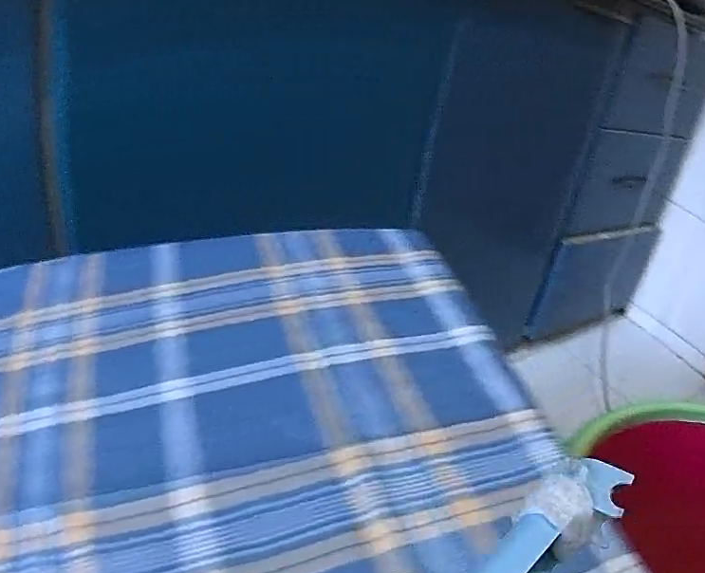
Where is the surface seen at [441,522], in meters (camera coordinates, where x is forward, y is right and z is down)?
(0.210, 0.033, 0.090)

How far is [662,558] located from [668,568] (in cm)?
1.5

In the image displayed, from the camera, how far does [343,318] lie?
320 mm

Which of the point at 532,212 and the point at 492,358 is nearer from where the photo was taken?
the point at 492,358

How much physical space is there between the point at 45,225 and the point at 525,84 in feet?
2.139

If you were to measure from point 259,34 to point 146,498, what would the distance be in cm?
49.2

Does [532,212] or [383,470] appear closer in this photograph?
[383,470]

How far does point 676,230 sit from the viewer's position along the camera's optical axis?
4.124ft

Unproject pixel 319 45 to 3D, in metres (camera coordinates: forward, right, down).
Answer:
(0.610, -0.046, -0.269)

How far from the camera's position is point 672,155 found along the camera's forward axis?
1.144 meters

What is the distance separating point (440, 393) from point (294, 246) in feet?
0.518

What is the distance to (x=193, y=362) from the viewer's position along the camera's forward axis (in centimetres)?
28.2

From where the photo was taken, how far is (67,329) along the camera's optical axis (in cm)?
30.0

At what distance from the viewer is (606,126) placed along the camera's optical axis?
0.964m

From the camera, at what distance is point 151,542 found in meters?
0.195

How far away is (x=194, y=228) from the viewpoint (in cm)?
64.6

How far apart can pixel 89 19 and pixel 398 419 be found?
0.459 m

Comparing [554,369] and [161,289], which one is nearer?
[161,289]

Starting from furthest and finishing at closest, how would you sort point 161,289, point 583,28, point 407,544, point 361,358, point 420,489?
point 583,28, point 161,289, point 361,358, point 420,489, point 407,544

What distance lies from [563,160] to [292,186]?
0.508 m

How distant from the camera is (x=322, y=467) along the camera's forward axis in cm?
23.1

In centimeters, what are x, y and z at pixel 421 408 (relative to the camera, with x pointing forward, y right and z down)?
(26.4, 3.2, 5.6)

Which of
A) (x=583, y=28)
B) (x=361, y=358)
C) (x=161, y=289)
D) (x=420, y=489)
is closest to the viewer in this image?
(x=420, y=489)
